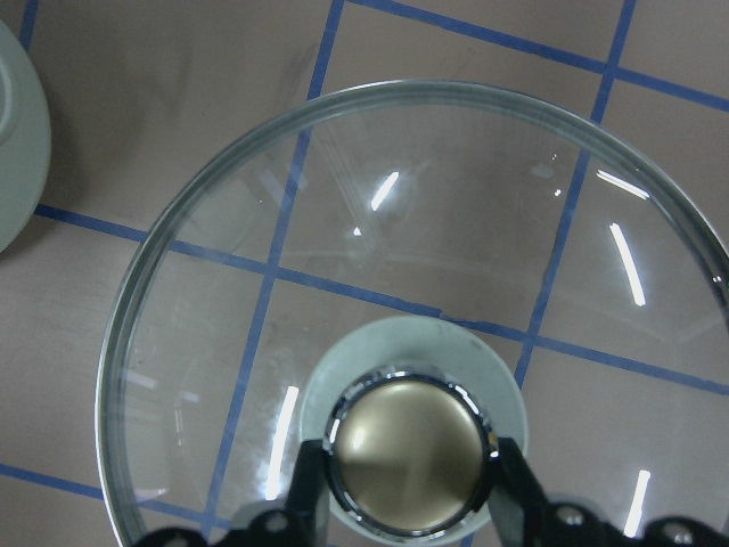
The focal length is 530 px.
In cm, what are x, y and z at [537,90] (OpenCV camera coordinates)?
(14.0, -15.2, 44.5)

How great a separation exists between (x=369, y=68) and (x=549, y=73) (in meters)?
0.152

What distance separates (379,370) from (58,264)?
0.412 meters

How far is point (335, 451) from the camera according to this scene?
13.9 centimetres

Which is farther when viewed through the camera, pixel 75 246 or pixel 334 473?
pixel 75 246

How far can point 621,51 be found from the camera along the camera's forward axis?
442 millimetres

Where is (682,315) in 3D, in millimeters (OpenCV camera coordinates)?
(273, 40, 460)

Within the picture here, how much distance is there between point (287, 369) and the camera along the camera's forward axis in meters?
0.422

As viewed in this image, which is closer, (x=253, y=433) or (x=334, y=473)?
(x=334, y=473)

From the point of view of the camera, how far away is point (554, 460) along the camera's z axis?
479 mm

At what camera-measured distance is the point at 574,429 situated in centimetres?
47.6

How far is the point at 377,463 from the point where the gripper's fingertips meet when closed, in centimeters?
2.5

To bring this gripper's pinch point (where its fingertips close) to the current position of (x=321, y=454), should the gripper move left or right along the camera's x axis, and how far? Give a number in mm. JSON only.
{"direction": "left", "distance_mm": 24}

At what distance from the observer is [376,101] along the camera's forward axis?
20.2cm

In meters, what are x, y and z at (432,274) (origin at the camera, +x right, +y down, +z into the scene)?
(0.051, 0.003, 0.445)

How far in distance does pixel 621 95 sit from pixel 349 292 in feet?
0.936

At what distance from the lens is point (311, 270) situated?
16.68 inches

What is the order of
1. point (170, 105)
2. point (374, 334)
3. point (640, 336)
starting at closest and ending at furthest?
point (374, 334) < point (170, 105) < point (640, 336)

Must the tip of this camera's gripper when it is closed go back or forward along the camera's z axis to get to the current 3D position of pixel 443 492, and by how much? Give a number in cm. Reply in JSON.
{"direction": "back", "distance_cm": 2.2}

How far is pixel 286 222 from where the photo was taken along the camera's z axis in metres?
0.395

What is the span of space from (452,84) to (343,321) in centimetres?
28.3

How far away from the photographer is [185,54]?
1.428ft

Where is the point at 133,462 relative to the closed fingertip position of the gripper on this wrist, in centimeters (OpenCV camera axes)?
(-9.6, 0.9, 2.9)

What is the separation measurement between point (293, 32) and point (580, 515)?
42.3cm

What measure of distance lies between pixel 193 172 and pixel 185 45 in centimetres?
10.4

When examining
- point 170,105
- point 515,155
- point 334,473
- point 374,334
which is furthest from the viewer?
point 170,105

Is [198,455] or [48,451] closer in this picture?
[198,455]
